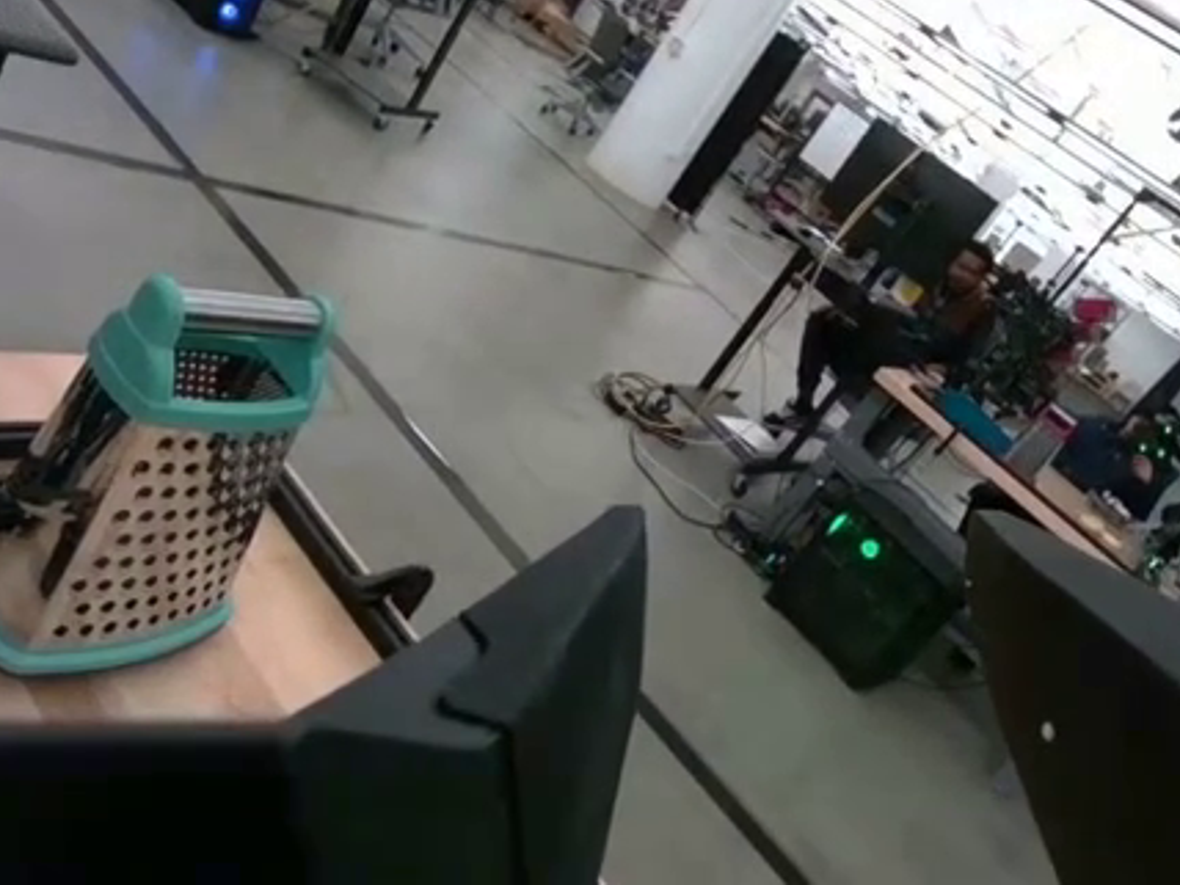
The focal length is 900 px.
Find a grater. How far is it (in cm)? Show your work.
Pixel: (92, 572)
Edge pixels: (26, 673), (283, 298)
Size in the image = √((283 − 26)² + (673 − 298)²) = 455 px
Physical size ≈ 26.2 cm
Distance from the camera = focal length × physical size / size in the image = 900 × 26.2 / 455 = 51.8 cm
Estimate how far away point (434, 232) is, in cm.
420.7
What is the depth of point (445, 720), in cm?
6.1
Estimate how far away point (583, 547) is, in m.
0.093
